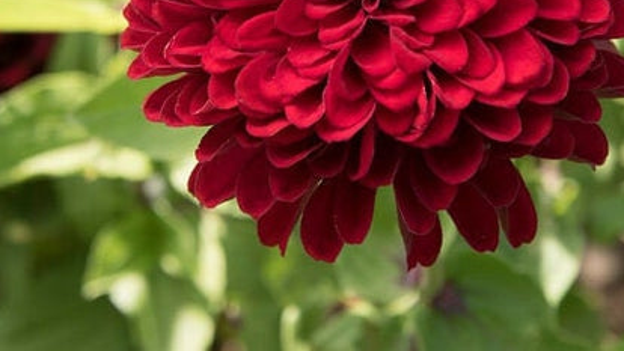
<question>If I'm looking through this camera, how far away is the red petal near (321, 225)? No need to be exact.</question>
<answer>roughly 14in</answer>
